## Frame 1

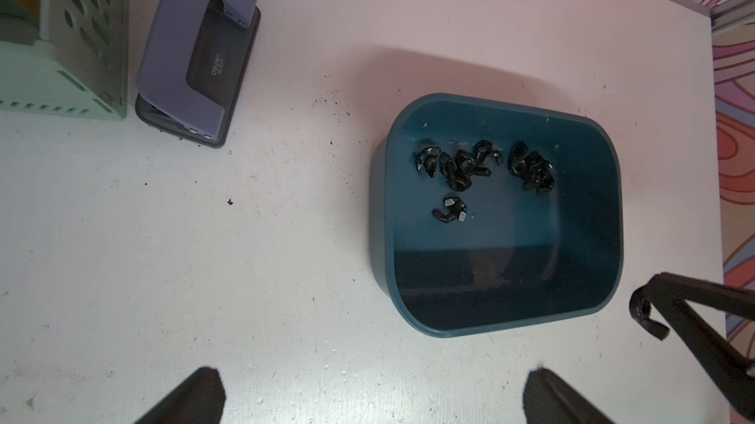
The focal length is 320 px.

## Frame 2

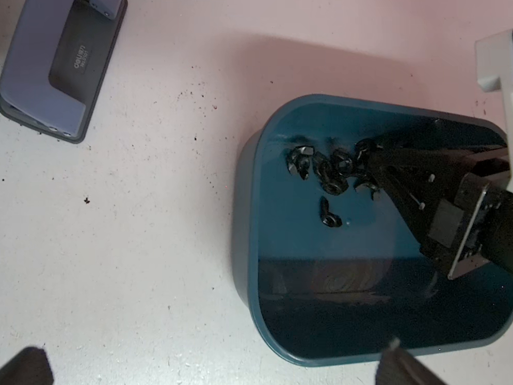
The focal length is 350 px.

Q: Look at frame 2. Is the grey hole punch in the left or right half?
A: left
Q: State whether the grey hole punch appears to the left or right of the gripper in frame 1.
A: left
